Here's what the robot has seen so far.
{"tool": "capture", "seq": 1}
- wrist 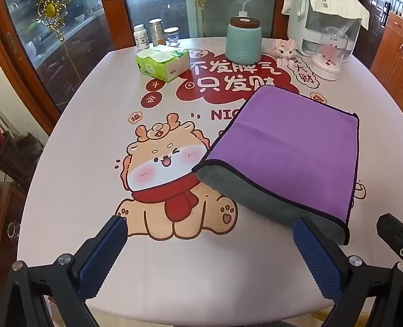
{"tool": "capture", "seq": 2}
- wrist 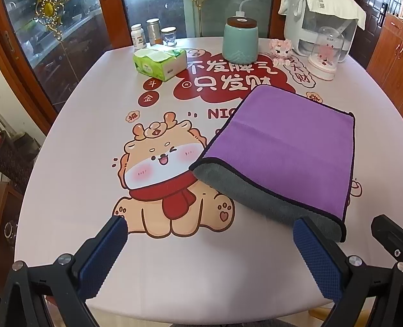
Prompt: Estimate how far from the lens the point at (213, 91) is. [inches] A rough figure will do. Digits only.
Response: 19

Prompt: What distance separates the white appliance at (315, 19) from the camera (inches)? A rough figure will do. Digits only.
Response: 17

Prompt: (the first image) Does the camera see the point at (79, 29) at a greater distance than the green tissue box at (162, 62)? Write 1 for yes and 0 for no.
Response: 1

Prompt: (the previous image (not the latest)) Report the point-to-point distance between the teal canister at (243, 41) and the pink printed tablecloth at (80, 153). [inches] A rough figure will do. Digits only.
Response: 20

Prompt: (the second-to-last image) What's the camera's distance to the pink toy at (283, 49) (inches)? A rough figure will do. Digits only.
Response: 19

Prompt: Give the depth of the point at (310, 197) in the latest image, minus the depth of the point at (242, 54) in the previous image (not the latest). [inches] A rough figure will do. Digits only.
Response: -8

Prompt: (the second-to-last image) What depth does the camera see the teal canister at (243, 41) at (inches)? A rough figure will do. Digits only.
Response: 19

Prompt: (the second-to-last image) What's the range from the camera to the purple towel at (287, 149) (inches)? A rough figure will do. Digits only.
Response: 14

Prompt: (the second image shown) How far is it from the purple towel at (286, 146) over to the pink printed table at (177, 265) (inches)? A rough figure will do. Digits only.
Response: 12

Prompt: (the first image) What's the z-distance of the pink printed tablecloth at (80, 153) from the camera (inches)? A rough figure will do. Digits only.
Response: 16

